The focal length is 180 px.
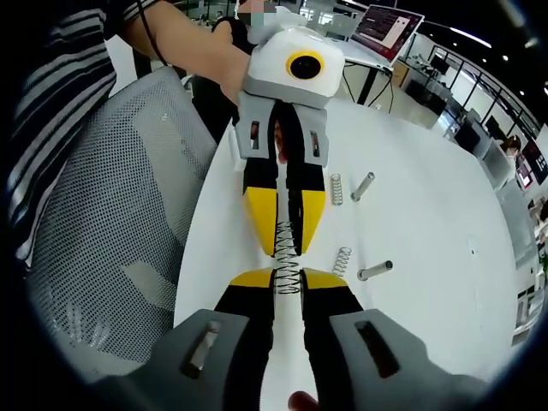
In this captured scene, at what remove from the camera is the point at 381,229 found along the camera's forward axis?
0.251 m

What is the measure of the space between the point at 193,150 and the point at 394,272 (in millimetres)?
356

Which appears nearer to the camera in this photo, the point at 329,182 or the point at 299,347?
the point at 299,347

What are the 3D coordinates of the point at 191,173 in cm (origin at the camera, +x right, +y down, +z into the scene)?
(-13.8, -3.6, 25.3)

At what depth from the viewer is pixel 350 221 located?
0.253 m

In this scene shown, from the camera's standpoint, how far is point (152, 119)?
174mm

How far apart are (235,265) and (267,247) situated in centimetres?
9.7

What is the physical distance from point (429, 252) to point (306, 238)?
0.274 meters

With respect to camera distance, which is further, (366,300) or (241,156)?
(366,300)

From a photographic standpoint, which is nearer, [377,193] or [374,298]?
[374,298]

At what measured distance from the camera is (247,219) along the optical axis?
0.236 meters

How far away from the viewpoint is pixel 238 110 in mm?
129

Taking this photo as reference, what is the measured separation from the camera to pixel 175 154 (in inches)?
8.62

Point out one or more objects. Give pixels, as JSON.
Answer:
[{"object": "mesh chair", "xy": [112, 257]}]

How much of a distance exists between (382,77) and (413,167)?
4636 millimetres

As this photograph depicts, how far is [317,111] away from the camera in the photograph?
149mm

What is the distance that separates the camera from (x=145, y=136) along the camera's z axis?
0.167 m

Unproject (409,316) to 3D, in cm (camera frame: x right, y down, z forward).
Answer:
(18.3, 17.1, 16.8)
